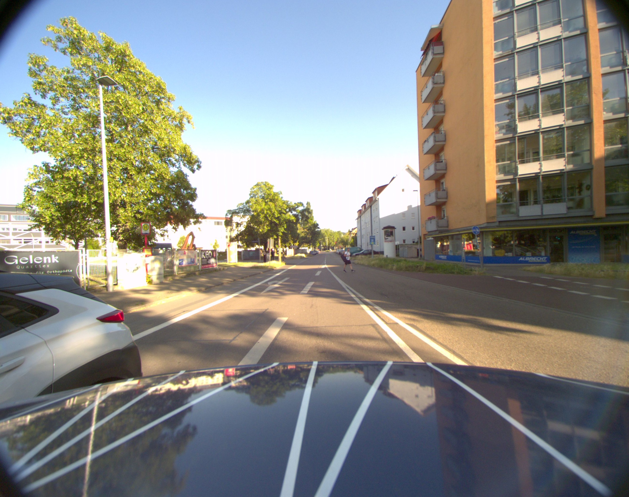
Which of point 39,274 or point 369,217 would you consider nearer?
point 39,274

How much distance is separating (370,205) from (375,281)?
46.7m

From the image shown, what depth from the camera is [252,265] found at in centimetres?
2518

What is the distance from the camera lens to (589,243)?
1429cm

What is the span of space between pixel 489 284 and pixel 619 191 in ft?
42.9

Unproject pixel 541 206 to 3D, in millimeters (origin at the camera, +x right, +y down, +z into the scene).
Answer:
(14441, -2837, 14129)

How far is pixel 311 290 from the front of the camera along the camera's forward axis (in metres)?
9.35

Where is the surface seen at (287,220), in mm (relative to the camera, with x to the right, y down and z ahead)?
(-3417, -3667, 26974)

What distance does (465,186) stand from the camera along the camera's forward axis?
18473mm

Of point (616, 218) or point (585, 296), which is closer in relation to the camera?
point (585, 296)

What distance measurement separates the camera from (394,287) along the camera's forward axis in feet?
32.2

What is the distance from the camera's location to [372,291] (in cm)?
898

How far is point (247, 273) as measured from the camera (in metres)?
17.0

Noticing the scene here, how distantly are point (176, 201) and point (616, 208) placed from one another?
1025 inches

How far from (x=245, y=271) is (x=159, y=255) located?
7.71 meters

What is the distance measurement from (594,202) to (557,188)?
2.24 m

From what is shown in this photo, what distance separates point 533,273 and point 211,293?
1725 cm

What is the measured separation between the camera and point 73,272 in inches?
320

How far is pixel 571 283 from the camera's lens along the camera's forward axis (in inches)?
377

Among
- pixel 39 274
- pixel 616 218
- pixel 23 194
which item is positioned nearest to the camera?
pixel 39 274

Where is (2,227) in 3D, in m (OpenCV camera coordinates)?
(-87.44, -6.66, 61.66)

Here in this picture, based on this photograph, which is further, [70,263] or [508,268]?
[508,268]

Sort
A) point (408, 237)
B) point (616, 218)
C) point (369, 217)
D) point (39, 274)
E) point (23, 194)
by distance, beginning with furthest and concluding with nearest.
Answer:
1. point (369, 217)
2. point (408, 237)
3. point (616, 218)
4. point (23, 194)
5. point (39, 274)
